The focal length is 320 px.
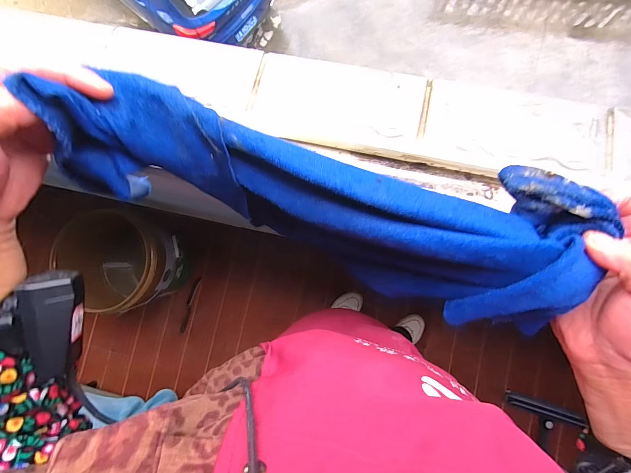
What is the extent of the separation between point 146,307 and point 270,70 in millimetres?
1203

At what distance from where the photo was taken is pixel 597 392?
227 mm

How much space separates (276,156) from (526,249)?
171mm

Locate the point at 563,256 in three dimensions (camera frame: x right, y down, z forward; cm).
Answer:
(15.0, 1.2, 19.4)

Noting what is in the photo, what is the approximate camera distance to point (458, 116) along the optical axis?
36.4cm

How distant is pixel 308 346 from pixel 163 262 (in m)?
0.85

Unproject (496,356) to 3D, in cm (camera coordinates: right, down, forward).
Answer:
(65.8, 43.6, 118.0)

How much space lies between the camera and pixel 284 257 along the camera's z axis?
1245mm

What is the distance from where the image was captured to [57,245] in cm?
97.1

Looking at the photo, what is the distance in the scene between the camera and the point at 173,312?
1281mm

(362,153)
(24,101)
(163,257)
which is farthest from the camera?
(163,257)

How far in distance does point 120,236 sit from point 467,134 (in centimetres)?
119.6

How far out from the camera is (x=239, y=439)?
185 millimetres

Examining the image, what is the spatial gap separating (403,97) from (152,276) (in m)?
0.88

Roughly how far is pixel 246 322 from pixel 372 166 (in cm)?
106.2

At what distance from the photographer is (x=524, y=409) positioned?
114.6cm

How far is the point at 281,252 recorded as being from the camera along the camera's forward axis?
1.24m

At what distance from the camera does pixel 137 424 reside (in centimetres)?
19.0

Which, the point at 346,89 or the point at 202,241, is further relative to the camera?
the point at 202,241

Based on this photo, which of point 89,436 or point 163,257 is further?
point 163,257

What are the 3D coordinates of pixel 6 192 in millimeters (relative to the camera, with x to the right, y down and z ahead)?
(-195, -28, 201)

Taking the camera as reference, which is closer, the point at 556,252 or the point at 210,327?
the point at 556,252

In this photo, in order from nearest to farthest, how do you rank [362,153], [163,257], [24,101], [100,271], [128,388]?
[24,101] < [362,153] < [163,257] < [100,271] < [128,388]
